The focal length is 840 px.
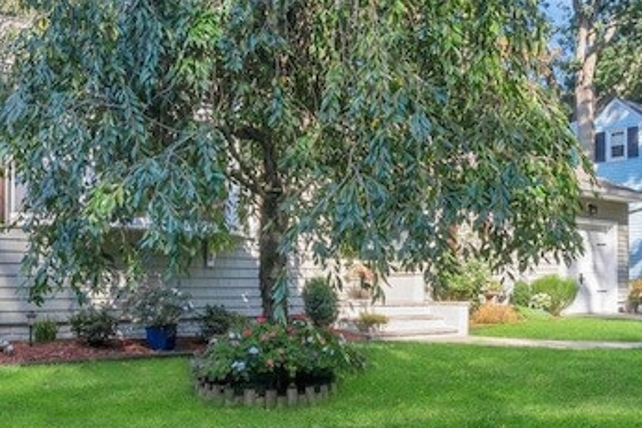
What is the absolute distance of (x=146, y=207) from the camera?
5.74m

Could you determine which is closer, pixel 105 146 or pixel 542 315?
pixel 105 146

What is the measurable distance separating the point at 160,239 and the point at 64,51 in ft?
6.09

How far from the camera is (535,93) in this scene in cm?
669

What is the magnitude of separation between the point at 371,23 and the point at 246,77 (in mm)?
1133

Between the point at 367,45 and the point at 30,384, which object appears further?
the point at 30,384

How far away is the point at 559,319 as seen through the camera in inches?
635

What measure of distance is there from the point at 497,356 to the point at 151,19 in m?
5.86

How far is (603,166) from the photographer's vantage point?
96.1 feet

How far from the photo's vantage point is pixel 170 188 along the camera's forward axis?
5657mm

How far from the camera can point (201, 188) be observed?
5.87 metres

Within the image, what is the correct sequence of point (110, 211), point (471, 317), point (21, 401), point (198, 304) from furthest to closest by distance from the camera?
1. point (471, 317)
2. point (198, 304)
3. point (21, 401)
4. point (110, 211)

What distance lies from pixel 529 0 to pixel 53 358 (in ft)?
19.9

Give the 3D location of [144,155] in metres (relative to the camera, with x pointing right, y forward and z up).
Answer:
(-1.31, 6.12, 0.43)

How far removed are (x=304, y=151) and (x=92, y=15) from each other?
1.99 metres

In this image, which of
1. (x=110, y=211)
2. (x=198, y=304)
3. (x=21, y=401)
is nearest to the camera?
(x=110, y=211)

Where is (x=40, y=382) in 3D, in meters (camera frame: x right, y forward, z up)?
(-2.60, 7.58, -1.56)

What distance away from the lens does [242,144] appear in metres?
7.67

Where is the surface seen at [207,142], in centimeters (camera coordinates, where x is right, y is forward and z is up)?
(-81, 592, 51)

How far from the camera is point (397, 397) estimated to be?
23.1 ft

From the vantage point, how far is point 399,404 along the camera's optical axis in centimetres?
671

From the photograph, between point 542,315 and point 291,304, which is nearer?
point 291,304

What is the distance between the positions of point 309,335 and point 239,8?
2627 mm
